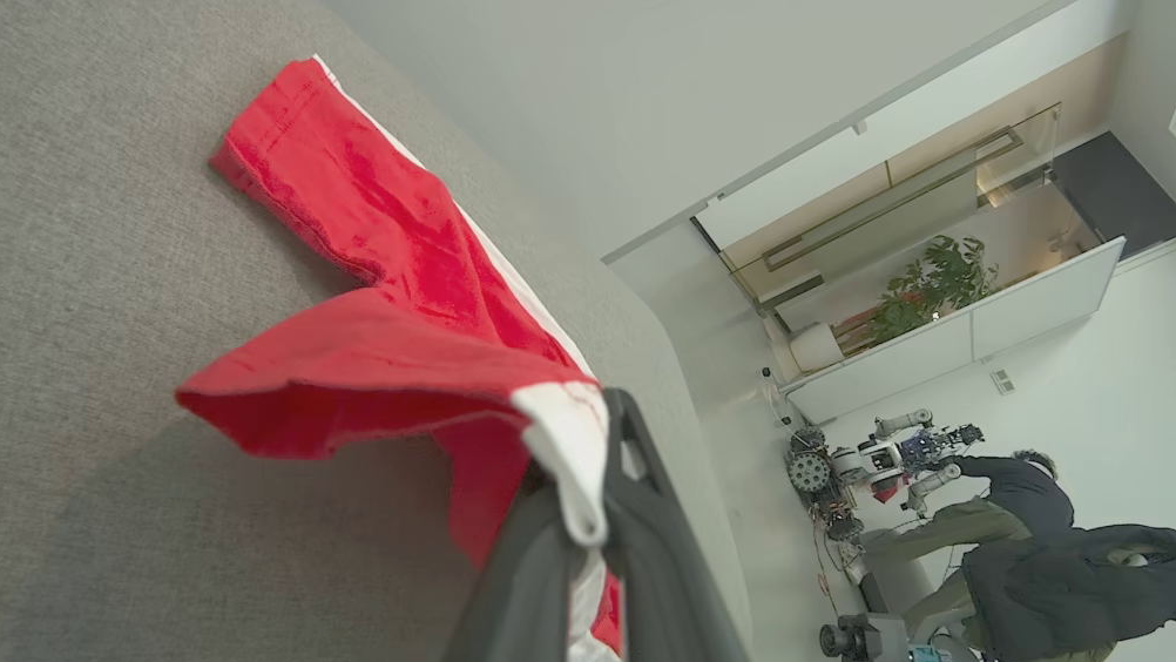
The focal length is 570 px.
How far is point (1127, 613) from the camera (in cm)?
138.1
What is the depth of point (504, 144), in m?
0.813
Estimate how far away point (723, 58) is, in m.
0.756
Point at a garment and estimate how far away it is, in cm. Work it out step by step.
Pixel: (1063, 598)
Endpoints: (1082, 529), (1103, 643)
Size in the image = sqrt((1103 - 1082)^2 + (643 - 529)^2) = 116 px
Real size: about 29.8 cm
Distance from the camera = focal length * real size / size in the image = 570 * 29.8 / 116 = 146.4 cm
